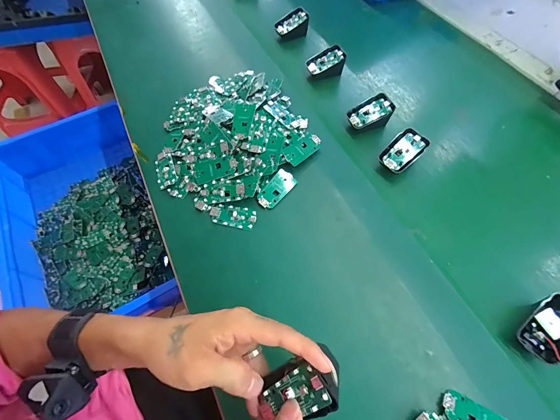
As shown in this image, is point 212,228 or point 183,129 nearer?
point 212,228

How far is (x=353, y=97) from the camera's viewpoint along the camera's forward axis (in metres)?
0.523

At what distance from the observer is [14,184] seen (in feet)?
2.797

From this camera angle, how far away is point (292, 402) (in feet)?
0.741

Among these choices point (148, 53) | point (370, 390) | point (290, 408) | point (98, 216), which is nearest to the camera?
point (290, 408)

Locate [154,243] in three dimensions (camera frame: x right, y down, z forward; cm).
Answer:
(-33.9, 9.1, 77.9)

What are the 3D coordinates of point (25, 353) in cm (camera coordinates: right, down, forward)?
(-24.0, 13.5, 27.2)

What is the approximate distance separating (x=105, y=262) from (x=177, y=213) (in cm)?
45.7

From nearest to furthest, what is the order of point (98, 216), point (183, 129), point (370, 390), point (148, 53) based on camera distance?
point (370, 390), point (183, 129), point (148, 53), point (98, 216)

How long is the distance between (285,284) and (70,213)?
73.0cm

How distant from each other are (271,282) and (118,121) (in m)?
0.838

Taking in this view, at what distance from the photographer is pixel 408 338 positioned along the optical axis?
0.322m

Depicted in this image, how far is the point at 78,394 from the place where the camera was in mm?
239

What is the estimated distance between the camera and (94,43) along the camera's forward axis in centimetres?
127.3

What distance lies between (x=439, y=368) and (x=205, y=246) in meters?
0.306

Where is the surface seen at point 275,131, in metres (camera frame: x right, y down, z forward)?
(-0.007, -0.121, 0.444)

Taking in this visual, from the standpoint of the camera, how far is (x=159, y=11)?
674mm

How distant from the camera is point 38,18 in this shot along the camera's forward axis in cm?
100.2

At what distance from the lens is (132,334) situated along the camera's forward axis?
9.39 inches

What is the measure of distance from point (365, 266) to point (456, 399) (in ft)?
0.514

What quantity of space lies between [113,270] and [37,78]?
108.8cm

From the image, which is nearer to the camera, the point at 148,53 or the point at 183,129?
the point at 183,129

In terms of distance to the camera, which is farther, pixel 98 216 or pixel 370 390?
pixel 98 216
